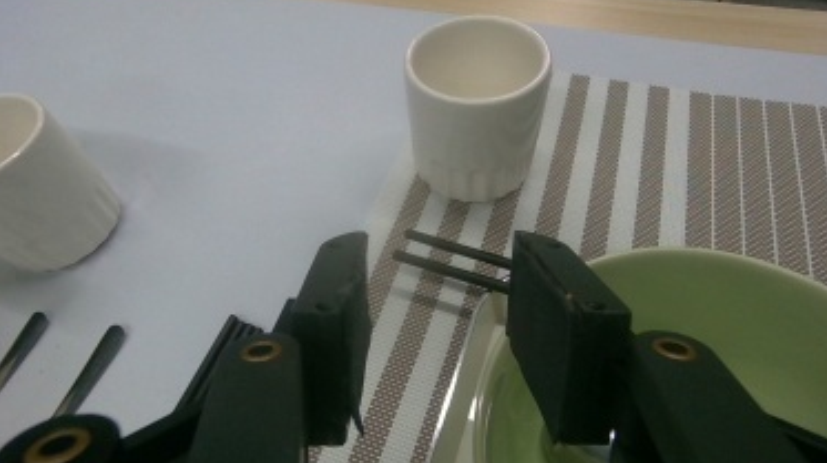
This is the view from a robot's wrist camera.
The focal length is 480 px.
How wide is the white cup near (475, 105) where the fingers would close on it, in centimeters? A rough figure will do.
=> 6 cm wide.
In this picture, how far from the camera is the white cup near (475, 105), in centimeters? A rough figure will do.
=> Around 19 cm.
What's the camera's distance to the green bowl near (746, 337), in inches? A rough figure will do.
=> It's roughly 6 in from the lens.
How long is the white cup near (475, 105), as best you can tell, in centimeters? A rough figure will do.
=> I'd put the white cup near (475, 105) at 9 cm.
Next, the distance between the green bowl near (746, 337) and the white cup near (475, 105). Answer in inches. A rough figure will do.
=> approx 5 in
